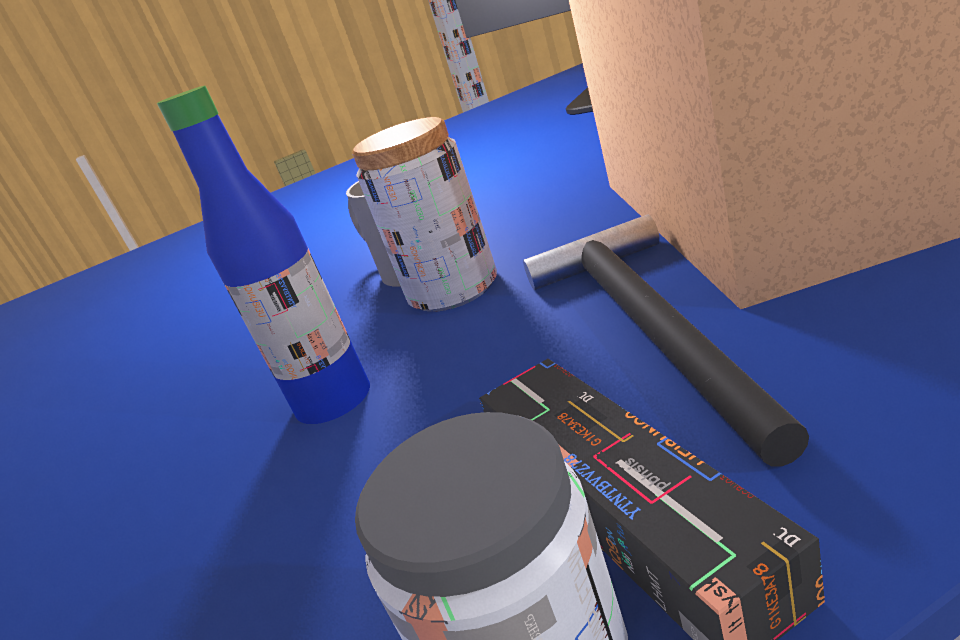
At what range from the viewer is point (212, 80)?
322.2cm

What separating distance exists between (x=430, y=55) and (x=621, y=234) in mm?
2737

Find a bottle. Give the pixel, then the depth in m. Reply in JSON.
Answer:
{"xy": [267, 269], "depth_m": 0.434}

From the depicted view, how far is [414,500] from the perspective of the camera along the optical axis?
230 millimetres

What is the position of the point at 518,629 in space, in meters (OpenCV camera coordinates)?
(0.012, 0.096, 0.213)

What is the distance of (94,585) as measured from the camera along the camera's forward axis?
0.409 m

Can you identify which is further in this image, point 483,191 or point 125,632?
point 483,191

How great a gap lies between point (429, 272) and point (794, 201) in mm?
276

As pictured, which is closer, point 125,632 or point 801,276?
point 125,632

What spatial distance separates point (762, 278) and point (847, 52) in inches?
5.50

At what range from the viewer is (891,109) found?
40.5 cm

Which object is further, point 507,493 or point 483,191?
point 483,191

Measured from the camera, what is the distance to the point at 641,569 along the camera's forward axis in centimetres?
28.3

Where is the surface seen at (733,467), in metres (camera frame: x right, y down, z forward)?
(0.126, 0.073, 0.339)

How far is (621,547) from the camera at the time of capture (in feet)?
0.960

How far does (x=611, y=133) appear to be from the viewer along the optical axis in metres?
0.641

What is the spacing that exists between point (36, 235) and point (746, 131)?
4.305 m

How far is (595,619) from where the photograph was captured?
0.234m
